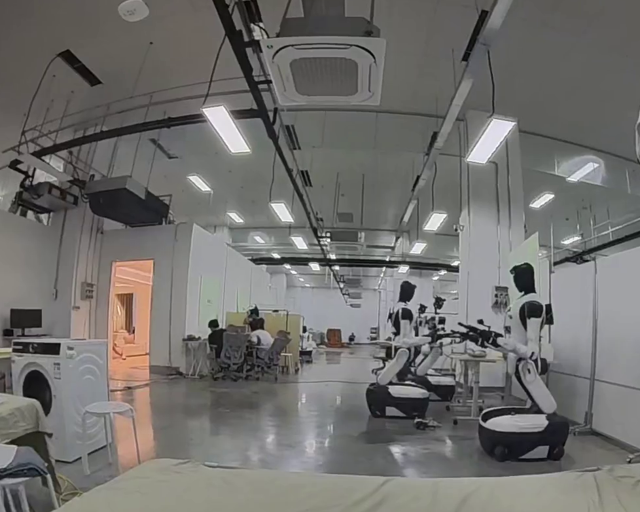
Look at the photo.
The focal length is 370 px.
Which one is closer up, the surface at (298, 68) or the surface at (244, 188)?
the surface at (298, 68)

Work out how far the surface at (448, 283) is from the camera's viewpoint.
about 8.78 m

Tell me: the surface at (496, 224) or the surface at (85, 388), which is nearer the camera?
the surface at (85, 388)

Which one is more distant from the lens: the surface at (349, 160) or the surface at (353, 478)?
the surface at (349, 160)

Next, the distance between the surface at (496, 224) and the surface at (353, 478).
about 6.30 m

How far would I have to move to get from the surface at (448, 283) to the surface at (298, 68) in a straight line?
about 6.87 m

